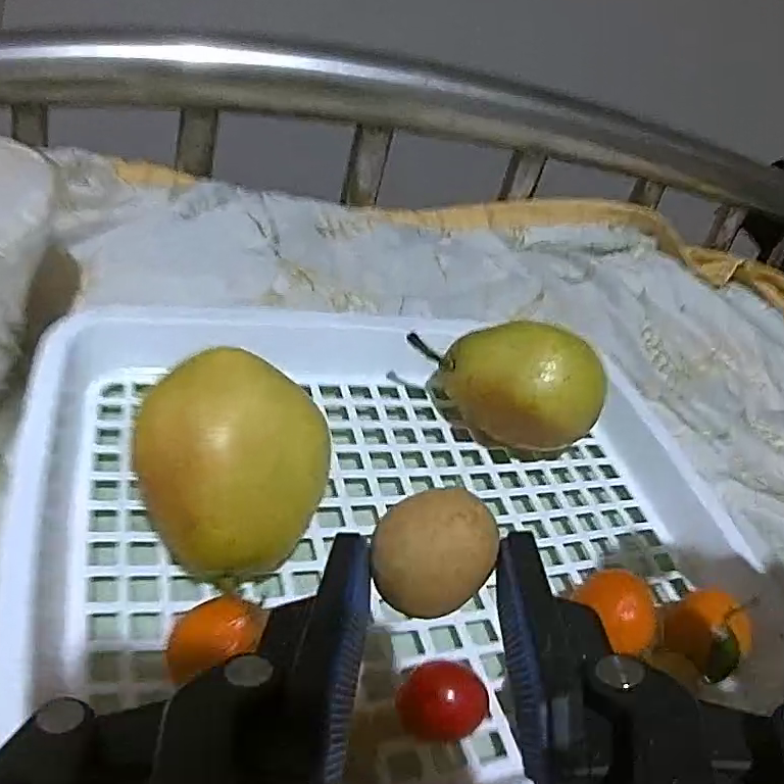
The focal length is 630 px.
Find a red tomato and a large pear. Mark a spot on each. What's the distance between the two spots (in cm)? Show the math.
Red tomato: at (440, 698), depth ~ 18.0 cm
Large pear: at (231, 463), depth ~ 18.9 cm
Gap in the image plane ~ 9.8 cm
Depth gap = 18.9 - 18.0 = 0.9 cm
Total distance = sqrt(gap in the image plane**2 + depth gap**2) = sqrt(9.8**2 + 0.9**2) = 9.8 cm
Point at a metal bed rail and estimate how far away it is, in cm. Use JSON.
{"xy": [236, 70], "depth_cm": 38.9}
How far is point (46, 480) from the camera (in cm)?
20.0
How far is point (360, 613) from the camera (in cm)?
10.7
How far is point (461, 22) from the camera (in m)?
1.351
